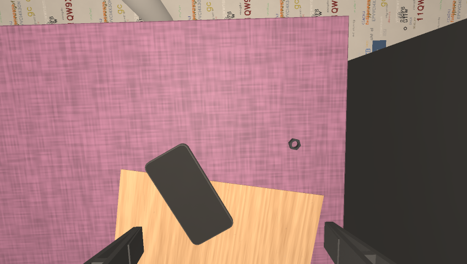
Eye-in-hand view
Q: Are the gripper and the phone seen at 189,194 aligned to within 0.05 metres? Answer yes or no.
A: no
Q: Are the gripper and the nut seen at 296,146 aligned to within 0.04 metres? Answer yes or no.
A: no
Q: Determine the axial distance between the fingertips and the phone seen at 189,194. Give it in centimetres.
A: In the gripper's forward direction, the gap from the tips to the phone seen at 189,194 measures 23.4 centimetres.
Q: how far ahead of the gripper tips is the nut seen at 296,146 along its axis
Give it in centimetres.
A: The nut seen at 296,146 lies ahead of the gripper tips, along the gripper axis, by 24.2 centimetres.
